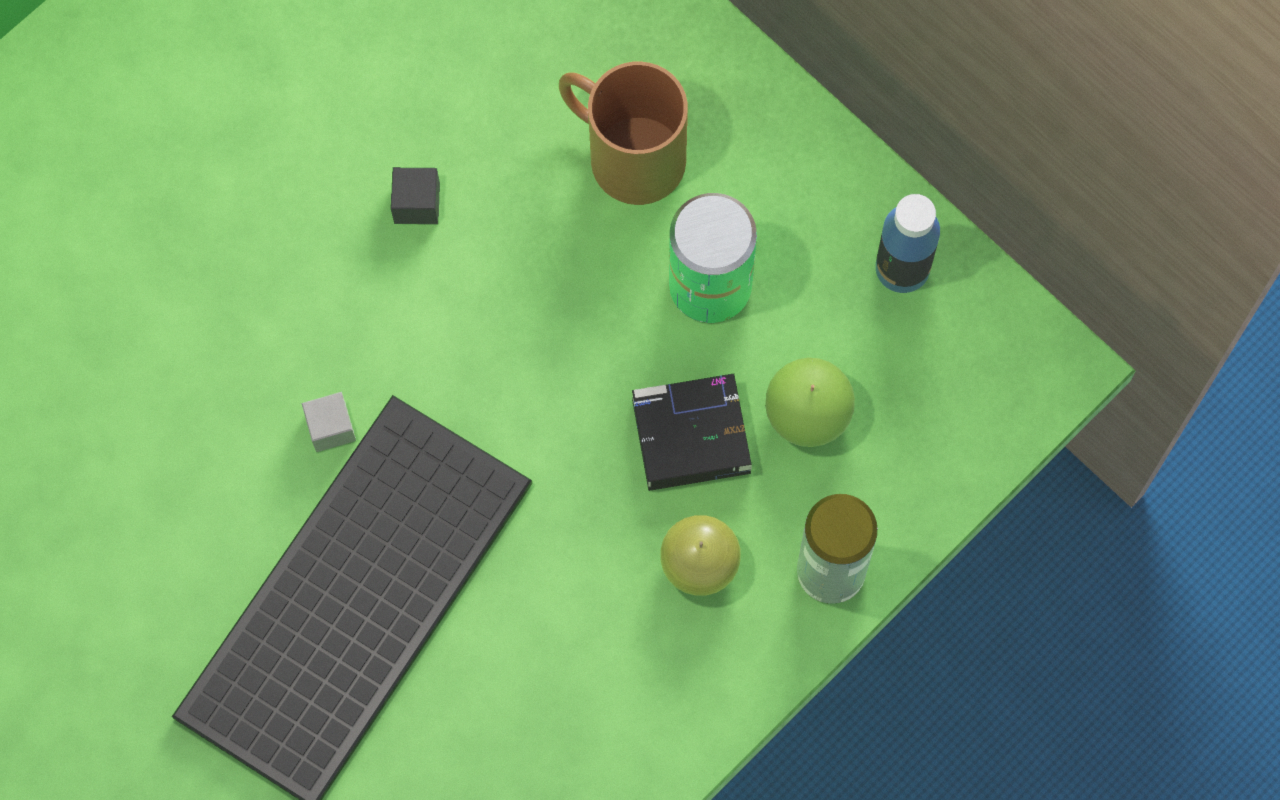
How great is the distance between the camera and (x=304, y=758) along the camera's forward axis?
2.17 metres

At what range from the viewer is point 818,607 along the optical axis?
222.1cm

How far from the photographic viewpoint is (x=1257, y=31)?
2.15m

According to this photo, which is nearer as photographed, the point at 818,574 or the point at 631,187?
the point at 818,574

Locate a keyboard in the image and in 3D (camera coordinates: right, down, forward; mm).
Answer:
[352, 601], at (-219, 154, 2207)

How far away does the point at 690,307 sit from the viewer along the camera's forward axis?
7.419 feet

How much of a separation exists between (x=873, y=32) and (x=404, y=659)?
2.831 ft

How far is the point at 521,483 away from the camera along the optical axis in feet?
7.34

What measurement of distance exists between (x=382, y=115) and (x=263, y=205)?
4.78 inches

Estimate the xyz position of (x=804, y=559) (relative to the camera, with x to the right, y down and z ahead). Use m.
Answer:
(0.122, 0.119, 2.150)

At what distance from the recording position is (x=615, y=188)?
2297 millimetres

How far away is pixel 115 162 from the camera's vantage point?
233.2 cm

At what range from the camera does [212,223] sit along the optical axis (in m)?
2.32

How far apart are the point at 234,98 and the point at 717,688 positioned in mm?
622

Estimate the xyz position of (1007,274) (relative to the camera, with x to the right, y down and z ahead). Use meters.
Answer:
(0.292, -0.100, 2.299)

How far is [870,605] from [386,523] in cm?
37.7

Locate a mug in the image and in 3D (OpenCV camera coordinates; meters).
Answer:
[633, 123], at (-0.005, -0.223, 2.335)

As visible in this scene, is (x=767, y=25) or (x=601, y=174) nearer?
(x=601, y=174)

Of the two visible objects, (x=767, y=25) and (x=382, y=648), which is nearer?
(x=382, y=648)
